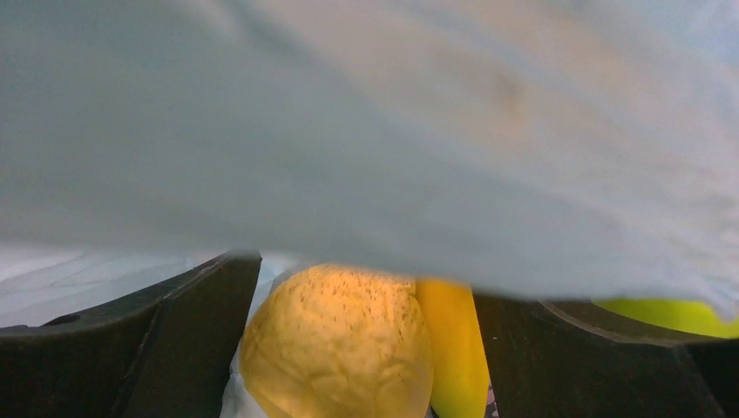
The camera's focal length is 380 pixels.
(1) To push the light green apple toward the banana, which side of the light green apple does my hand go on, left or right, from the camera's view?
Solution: Right
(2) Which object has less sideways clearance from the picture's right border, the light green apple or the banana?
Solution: The light green apple
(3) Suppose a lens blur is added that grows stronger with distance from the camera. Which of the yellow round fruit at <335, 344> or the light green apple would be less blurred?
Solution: The yellow round fruit
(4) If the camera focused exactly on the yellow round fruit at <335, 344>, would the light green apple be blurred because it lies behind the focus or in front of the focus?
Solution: Behind the focus
